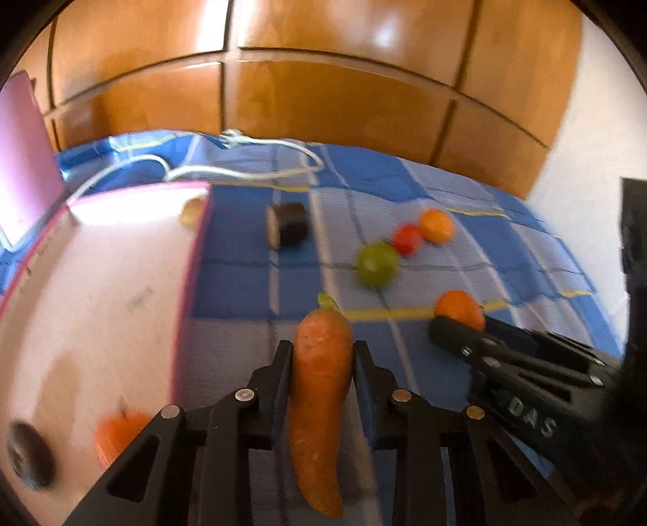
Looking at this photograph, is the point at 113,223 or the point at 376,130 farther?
the point at 376,130

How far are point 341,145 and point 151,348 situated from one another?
37.3 centimetres

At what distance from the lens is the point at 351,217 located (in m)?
0.234

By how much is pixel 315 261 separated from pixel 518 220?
407 mm

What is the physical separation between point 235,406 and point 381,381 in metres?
0.053

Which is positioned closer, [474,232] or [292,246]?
[292,246]

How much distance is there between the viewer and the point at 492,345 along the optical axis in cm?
9.4

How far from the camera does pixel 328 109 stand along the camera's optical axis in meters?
0.327

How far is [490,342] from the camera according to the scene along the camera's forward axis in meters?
0.098

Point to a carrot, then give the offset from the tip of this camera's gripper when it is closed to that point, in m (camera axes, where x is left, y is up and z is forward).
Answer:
(320,405), offset (0.000, -0.015, -0.039)

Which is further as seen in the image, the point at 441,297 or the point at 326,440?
the point at 441,297

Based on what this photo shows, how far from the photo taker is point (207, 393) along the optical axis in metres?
0.111

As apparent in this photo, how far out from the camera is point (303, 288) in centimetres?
17.2

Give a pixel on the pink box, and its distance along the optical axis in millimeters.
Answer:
[194,259], 144 millimeters

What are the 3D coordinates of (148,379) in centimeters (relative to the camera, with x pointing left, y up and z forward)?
(9.5, -5.4, 10.5)

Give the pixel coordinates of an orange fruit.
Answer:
(117, 437)

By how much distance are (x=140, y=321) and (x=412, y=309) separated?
18.8 centimetres

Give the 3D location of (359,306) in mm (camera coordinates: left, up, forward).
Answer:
(-26, -17, 168)

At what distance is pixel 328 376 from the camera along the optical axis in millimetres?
96

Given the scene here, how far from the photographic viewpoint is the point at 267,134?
1.133 ft
